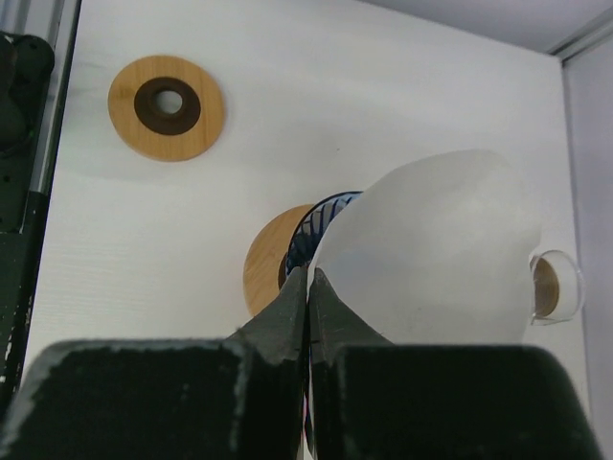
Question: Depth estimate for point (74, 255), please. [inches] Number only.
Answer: 14.4

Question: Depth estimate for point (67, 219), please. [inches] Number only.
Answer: 14.5

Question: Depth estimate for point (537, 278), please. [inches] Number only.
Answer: 16.1

